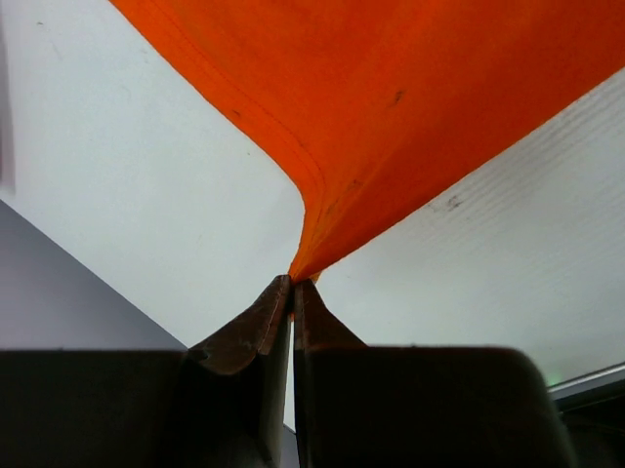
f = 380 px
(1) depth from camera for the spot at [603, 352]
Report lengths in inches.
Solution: Its depth is about 8.4 in.
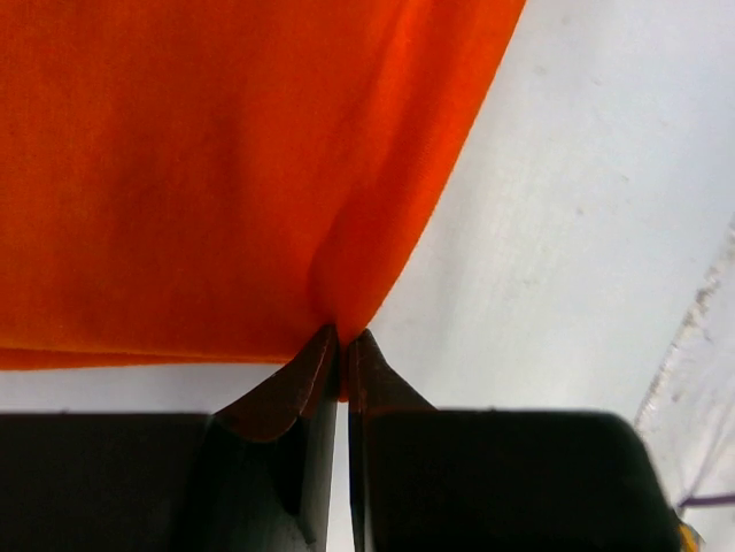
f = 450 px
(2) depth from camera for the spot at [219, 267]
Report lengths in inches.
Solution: Its depth is about 5.3 in.
